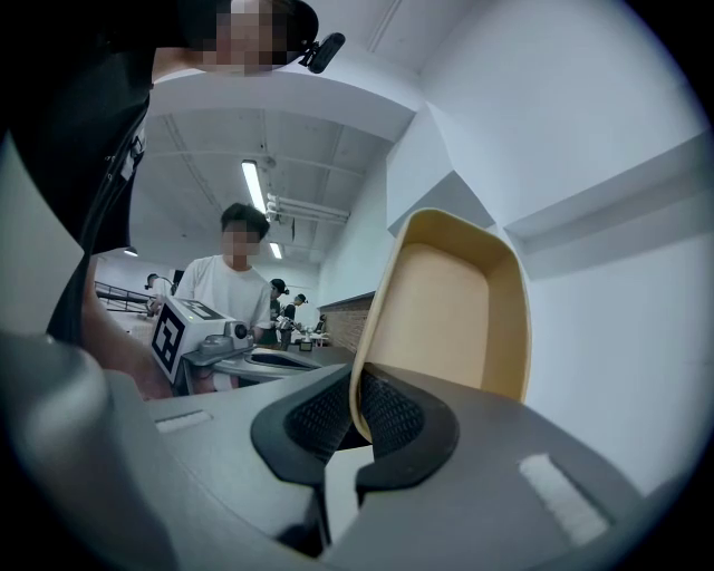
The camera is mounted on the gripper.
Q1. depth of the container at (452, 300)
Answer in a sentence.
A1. The container at (452, 300) sits about 6.4 inches away.

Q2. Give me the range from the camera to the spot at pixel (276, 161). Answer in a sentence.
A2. It's roughly 66.7 inches from the lens.

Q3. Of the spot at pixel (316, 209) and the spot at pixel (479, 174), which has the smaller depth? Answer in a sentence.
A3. The spot at pixel (479, 174) is closer to the camera.

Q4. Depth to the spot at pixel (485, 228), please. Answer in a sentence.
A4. The spot at pixel (485, 228) sits about 17.4 inches away.

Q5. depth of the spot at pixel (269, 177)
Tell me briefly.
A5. Roughly 94.2 inches from the viewpoint.

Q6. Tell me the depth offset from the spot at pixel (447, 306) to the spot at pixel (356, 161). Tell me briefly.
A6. 71.0 inches farther.

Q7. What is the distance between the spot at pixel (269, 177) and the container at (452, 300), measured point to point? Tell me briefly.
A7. Around 130.1 inches.

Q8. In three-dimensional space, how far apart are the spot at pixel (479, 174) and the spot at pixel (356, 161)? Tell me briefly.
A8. Around 80.1 inches.

